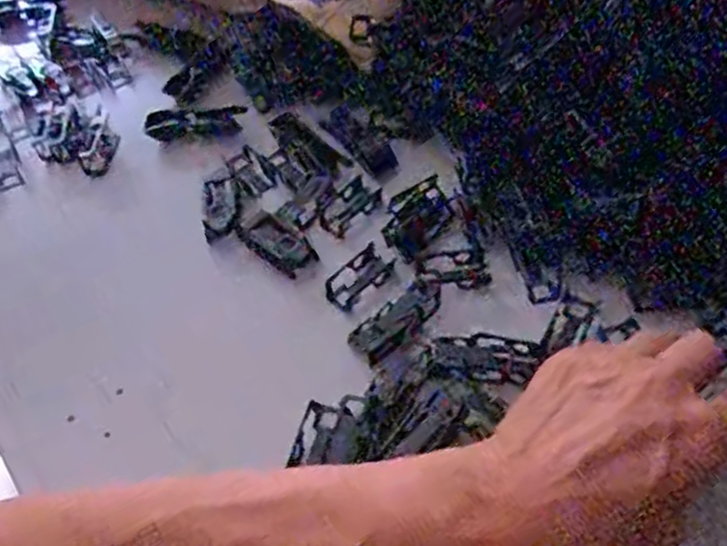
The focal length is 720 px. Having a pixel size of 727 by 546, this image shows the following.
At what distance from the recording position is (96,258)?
49.0 centimetres

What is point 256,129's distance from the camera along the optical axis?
476 millimetres

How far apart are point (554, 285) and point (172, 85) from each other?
307 mm

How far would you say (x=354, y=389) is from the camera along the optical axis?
0.356 m

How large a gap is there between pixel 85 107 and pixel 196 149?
0.099 meters

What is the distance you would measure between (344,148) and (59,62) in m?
0.255

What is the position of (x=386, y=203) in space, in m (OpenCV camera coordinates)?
(0.014, -0.041, 0.424)

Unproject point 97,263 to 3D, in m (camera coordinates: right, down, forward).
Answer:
(-0.181, -0.006, 0.491)

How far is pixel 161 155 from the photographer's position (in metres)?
0.482

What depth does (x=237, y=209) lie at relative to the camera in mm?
436

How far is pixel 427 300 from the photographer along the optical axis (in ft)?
1.267

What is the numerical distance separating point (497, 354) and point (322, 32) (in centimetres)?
24.9

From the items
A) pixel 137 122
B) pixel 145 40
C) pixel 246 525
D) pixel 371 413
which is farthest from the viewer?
pixel 145 40

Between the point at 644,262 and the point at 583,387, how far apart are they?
122 mm

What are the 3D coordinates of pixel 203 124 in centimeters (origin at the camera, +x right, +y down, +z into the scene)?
(-10.8, -10.0, 48.6)

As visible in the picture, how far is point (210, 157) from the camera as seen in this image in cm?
47.3

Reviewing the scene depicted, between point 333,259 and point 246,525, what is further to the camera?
point 333,259

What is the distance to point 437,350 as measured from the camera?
1.201 ft

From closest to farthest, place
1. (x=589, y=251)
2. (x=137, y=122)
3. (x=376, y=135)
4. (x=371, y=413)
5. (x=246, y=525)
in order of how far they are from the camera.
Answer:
(x=246, y=525), (x=371, y=413), (x=589, y=251), (x=376, y=135), (x=137, y=122)

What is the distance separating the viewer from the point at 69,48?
56.1cm

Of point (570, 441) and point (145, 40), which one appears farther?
point (145, 40)

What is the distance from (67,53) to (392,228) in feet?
1.042

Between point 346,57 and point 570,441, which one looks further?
point 346,57
